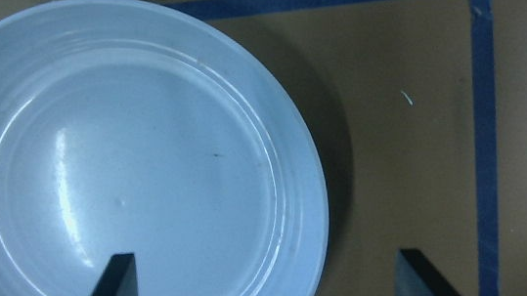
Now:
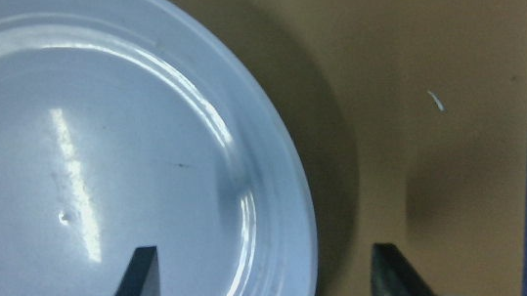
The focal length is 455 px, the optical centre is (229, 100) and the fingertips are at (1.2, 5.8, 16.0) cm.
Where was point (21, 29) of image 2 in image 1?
[88, 53]
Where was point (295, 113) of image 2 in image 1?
[305, 112]
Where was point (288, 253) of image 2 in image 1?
[303, 219]
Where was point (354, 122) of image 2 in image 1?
[348, 116]
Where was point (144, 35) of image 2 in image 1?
[188, 54]
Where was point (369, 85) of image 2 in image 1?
[358, 88]
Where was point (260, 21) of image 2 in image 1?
[275, 43]
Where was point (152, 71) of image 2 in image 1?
[193, 82]
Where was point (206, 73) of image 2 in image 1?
[238, 82]
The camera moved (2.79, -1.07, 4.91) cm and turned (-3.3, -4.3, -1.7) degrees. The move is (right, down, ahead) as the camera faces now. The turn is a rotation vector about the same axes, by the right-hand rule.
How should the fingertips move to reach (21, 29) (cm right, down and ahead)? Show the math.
Same point in image 1: (88, 53)
Lens distortion: small
With the camera's turn undone = (88, 53) rotated by (3.3, 4.3, 1.7) degrees = (126, 24)
Parallax in x = 126 - 21 = 105 px
Pixels from centre = 126 - 229 = -103 px
Depth = (focal length * move right - pixels from centre * move ahead) / parallax = (455 * 2.79 - (-103) * 4.91) / 105 = (1269.45 - (-505.73)) / 105 = 1775.18 / 105 = 16.9 cm
Right of the camera = (x - centre x) * depth / focal length = (21 - 229) * 16.9 / 455 = -7.7 cm
Down from the camera = (y - centre y) * depth / focal length = (29 - 100) * 16.9 / 455 = -2.6 cm
Offset = (right, down, depth) - fingertips = (-7.7, -2.6, 16.9) - (1.2, 5.8, 16.0) = (-8.9, -8.4, 0.9) cm
Would the fingertips close on that exact spot? no
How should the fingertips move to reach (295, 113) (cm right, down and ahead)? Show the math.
Same point in image 1: (305, 112)
Lens distortion: small
With the camera's turn undone = (305, 112) rotated by (3.3, 4.3, 1.7) degrees = (341, 89)
Parallax in x = 341 - 295 = 46 px
Pixels from centre = 341 - 229 = 112 px
Depth = (focal length * move right - pixels from centre * move ahead) / parallax = (455 * 2.79 - 112 * 4.91) / 46 = (1269.45 - 549.92) / 46 = 719.53 / 46 = 15.6 cm
Right of the camera = (x - centre x) * depth / focal length = (295 - 229) * 15.6 / 455 = 2.3 cm
Down from the camera = (y - centre y) * depth / focal length = (113 - 100) * 15.6 / 455 = 0.4 cm
Offset = (right, down, depth) - fingertips = (2.3, 0.4, 15.6) - (1.2, 5.8, 16.0) = (1.1, -5.4, -0.4) cm
Would the fingertips close on that exact spot? no
